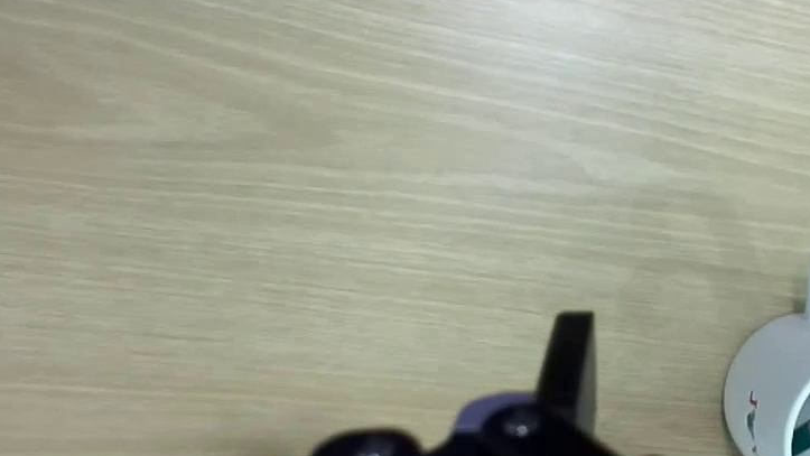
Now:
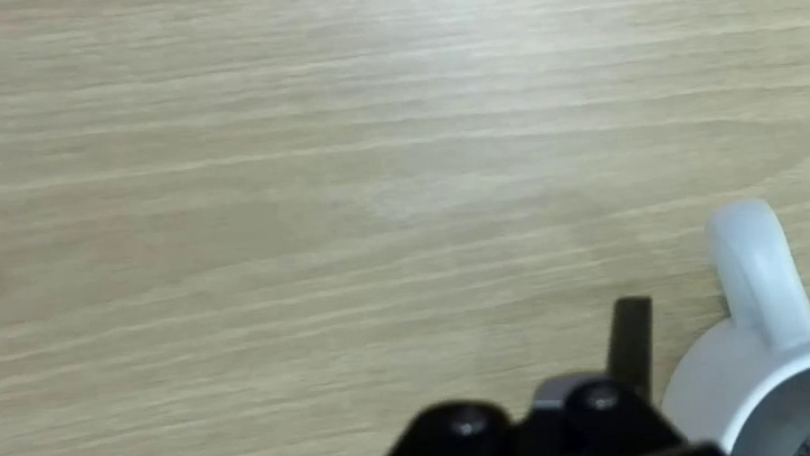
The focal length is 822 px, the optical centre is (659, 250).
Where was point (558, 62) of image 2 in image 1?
[736, 107]
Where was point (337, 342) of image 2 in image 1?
[534, 248]
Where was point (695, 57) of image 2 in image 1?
out of view
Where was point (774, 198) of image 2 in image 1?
out of view
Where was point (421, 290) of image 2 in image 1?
[599, 231]
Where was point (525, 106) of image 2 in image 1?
[706, 130]
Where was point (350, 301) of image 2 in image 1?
[550, 223]
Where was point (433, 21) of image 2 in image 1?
[663, 53]
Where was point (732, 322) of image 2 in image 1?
[803, 316]
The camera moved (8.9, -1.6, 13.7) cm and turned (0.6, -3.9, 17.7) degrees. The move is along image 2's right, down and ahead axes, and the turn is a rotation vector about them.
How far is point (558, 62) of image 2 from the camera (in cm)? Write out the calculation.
Match in image 1: (736, 107)
Lens distortion: small
Without the rotation = (736, 107) rotated by (-0.6, 3.9, -17.7) degrees = (746, 89)
Disparity in x = 746 - 558 = 188 px
Pixels from centre = 746 - 659 = 87 px
Depth = (focal length * move right - pixels from centre * move ahead) / disparity = (822 * 8.9 - 87 * 13.7) / 188 = (7315.8 - 1191.9) / 188 = 6123.9 / 188 = 32.6 cm
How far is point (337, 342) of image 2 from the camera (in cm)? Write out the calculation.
Match in image 1: (534, 248)
Lens distortion: small
Without the rotation = (534, 248) rotated by (-0.6, 3.9, -17.7) degrees = (596, 286)
Disparity in x = 596 - 337 = 259 px
Pixels from centre = 596 - 659 = -63 px
Depth = (focal length * move right - pixels from centre * move ahead) / disparity = (822 * 8.9 - (-63) * 13.7) / 259 = (7315.8 - (-863.1)) / 259 = 8178.9 / 259 = 31.6 cm
